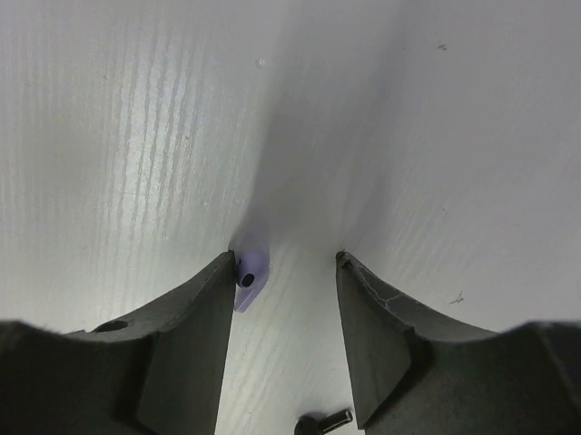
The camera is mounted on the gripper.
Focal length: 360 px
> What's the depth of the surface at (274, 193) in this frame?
13.9 cm.
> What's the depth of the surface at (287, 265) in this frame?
15.3 cm.
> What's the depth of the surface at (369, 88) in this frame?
12.3 cm.
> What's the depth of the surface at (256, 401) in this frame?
18.8 cm.
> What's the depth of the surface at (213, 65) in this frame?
11.9 cm.
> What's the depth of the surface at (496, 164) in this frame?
13.4 cm.
